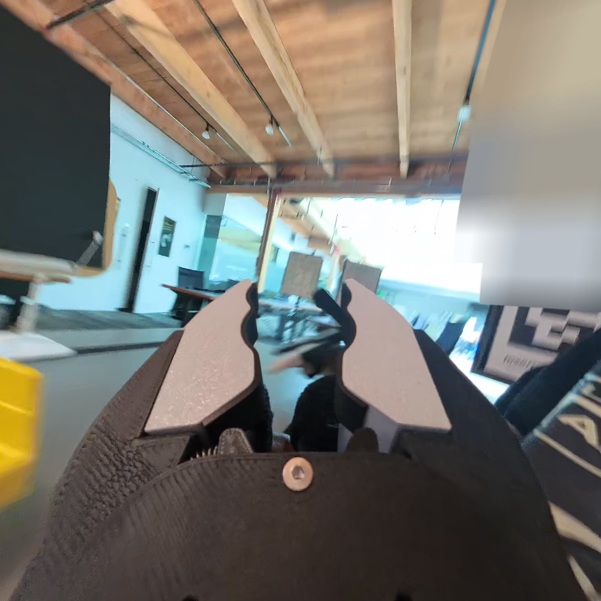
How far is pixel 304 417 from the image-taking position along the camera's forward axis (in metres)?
0.26

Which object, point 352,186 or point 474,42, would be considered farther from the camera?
point 352,186

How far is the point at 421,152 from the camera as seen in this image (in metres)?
3.86

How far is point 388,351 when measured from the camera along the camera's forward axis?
0.08 metres

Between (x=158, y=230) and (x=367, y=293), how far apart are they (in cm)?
571.7

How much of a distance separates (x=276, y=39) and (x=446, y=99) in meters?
1.96

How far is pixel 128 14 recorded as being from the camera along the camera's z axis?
2.39 metres

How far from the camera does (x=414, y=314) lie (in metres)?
4.95

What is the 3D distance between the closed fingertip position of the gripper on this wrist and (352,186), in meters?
4.94

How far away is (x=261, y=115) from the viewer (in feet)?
12.36

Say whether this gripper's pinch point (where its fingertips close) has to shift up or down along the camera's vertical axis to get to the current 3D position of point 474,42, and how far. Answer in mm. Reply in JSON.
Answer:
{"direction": "up", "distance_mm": 2298}

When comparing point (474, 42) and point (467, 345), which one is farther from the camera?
point (467, 345)

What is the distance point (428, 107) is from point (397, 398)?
13.340 ft

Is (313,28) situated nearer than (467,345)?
Yes

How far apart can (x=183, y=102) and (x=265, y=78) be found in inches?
60.40

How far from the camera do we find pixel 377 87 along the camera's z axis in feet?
9.51

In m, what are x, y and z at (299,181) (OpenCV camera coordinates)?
(-0.027, -2.286, 4.840)

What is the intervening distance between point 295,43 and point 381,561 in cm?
370.0

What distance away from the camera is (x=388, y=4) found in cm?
209.8

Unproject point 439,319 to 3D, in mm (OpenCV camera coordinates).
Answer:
(2580, 359, 4697)

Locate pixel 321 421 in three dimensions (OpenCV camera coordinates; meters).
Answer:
(0.021, 0.122, 0.254)

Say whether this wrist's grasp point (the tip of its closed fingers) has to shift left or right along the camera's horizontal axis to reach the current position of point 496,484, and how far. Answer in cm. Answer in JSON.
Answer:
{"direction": "right", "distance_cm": 4.0}

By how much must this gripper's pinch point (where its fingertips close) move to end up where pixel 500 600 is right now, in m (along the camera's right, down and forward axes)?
(0.029, 0.053, -0.107)

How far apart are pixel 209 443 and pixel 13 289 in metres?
1.91

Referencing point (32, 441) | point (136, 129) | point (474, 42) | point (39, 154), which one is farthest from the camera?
point (136, 129)

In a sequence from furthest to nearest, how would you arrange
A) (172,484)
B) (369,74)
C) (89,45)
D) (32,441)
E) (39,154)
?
(89,45), (369,74), (39,154), (32,441), (172,484)

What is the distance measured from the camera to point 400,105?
2.75 m
